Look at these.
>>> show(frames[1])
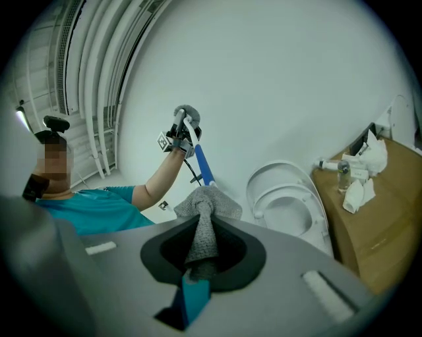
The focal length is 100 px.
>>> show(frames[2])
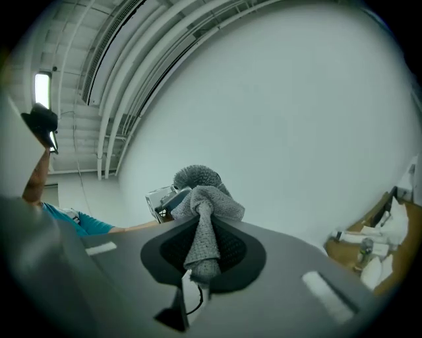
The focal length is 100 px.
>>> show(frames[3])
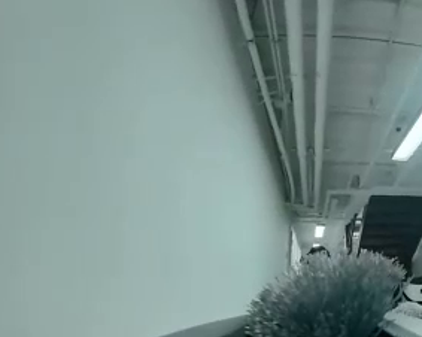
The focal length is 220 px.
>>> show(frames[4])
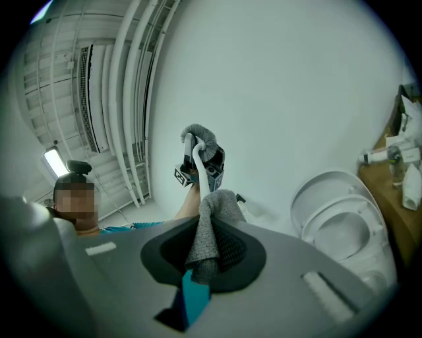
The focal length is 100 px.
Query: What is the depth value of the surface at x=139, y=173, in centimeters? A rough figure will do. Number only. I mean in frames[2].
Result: 125
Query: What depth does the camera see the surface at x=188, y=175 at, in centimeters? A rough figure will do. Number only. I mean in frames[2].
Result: 14
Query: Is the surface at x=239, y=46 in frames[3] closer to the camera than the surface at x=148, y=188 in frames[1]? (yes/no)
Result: No.
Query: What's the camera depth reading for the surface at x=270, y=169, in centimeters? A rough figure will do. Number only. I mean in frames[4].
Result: 58
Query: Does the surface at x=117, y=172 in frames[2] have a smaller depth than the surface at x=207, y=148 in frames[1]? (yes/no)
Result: No.
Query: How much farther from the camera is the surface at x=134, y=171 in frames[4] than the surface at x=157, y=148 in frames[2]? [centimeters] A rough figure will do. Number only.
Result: 53
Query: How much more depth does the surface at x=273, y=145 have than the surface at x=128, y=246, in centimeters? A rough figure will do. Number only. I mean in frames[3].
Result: 179
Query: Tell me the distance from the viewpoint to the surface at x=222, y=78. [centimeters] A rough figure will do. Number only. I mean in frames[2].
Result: 60
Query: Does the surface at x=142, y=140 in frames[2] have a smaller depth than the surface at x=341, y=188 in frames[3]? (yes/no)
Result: Yes.
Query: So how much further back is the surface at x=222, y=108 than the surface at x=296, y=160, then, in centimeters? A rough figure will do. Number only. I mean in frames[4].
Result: 16
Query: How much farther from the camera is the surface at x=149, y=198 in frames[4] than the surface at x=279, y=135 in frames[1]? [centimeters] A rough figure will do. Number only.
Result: 200
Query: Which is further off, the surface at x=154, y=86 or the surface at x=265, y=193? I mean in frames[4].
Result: surface at x=154, y=86
